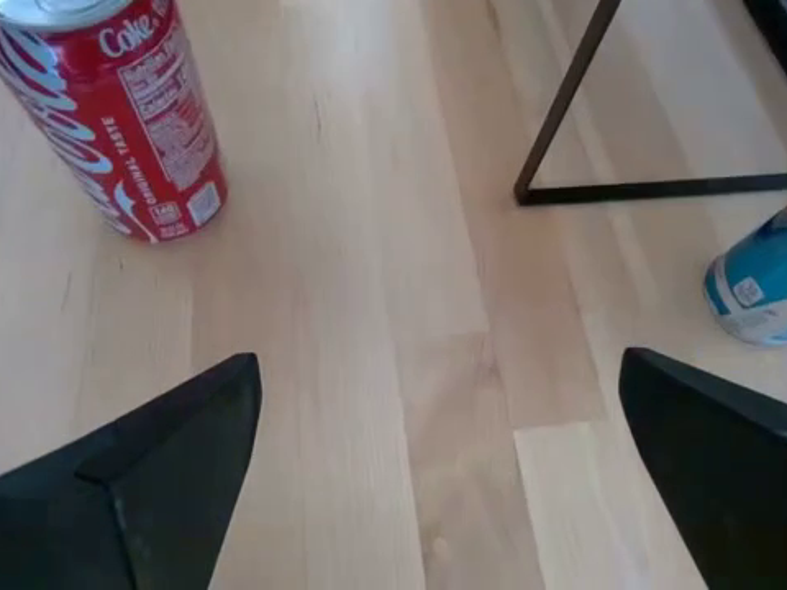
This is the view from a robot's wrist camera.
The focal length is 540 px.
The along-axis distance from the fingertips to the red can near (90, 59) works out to 9 centimeters.
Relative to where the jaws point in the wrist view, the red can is 7 centimeters up.
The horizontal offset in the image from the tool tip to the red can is 11 centimeters left.
